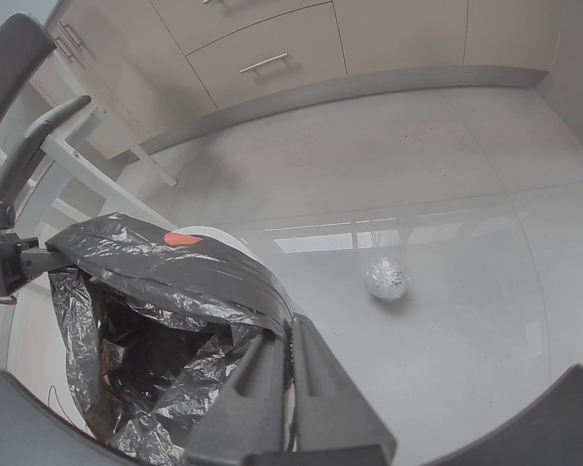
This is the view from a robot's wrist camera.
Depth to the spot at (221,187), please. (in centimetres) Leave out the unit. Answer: 61.8
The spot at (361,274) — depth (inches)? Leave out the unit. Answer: 15.3
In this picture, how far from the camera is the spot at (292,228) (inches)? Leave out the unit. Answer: 18.8
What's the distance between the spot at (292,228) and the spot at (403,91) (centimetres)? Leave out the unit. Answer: 61.5
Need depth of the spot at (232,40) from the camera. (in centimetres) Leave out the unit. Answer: 41.7
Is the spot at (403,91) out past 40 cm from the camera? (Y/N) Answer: Y
